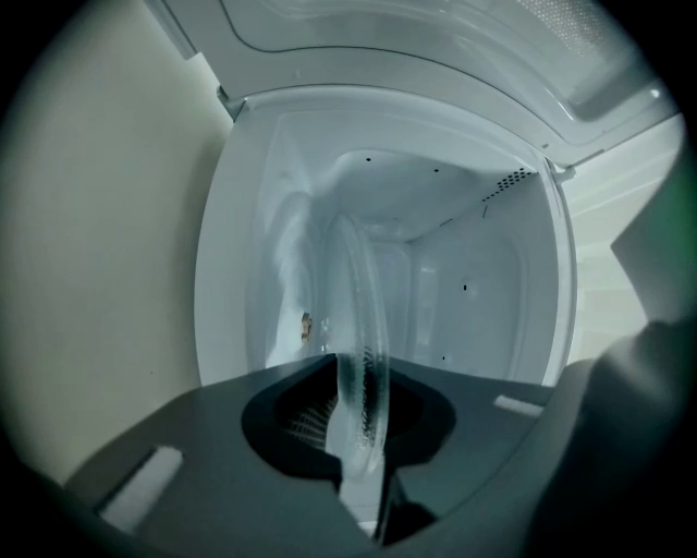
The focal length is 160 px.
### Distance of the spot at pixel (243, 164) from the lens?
Around 63 mm.

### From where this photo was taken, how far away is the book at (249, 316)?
Not visible.

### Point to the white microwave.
(479, 284)

